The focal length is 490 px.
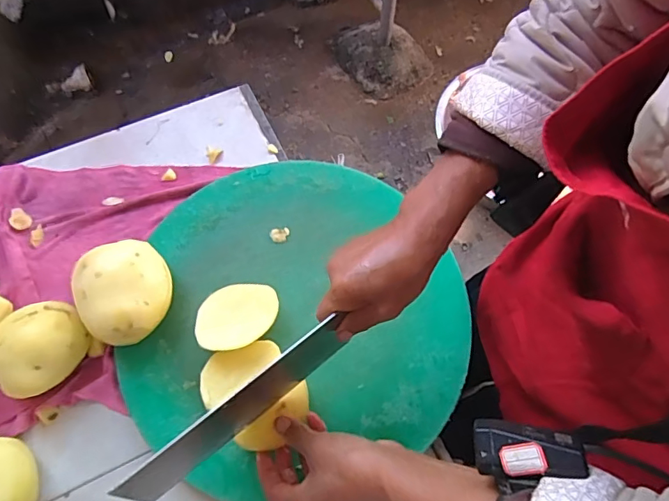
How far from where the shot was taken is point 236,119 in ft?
2.406

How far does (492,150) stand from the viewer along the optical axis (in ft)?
1.191

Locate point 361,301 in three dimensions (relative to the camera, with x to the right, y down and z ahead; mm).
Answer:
(22, 41, 404)

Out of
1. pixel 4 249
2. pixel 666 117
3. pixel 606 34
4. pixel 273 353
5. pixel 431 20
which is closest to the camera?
pixel 666 117

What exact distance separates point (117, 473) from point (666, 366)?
1.732 feet

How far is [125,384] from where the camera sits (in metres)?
0.563

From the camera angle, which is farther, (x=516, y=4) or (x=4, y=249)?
(x=516, y=4)

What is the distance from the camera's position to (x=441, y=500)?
0.359 metres

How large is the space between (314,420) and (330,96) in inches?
51.20

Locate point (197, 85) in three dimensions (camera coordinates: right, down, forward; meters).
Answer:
(-0.492, -0.598, 1.721)

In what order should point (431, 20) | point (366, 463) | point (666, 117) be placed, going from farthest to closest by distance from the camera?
point (431, 20) > point (366, 463) > point (666, 117)

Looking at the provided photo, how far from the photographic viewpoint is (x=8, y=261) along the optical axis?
621mm

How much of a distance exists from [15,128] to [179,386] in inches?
61.97

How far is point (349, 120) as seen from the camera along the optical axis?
157.4cm

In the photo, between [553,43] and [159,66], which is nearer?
[553,43]

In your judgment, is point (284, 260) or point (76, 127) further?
point (76, 127)

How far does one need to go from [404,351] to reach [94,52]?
1721mm

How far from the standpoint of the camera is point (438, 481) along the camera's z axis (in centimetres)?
37.1

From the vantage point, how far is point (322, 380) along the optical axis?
0.561 metres

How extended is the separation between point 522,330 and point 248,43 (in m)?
1.483

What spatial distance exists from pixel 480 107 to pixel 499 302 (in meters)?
0.411

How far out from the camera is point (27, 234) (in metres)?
0.648

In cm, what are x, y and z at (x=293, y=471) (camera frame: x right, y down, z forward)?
(-3.5, 18.6, 42.8)
